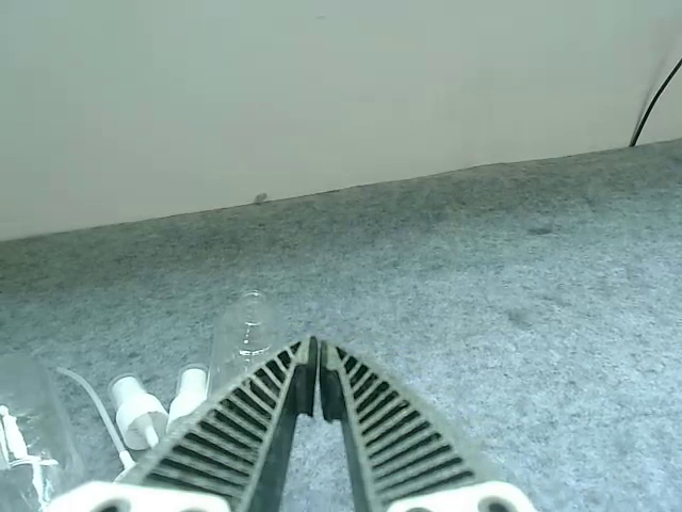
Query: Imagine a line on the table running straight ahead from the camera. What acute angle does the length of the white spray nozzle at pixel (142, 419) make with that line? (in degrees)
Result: 41 deg
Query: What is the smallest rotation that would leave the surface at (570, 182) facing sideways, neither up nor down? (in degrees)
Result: 90 deg
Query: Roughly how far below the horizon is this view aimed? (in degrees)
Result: 34 deg
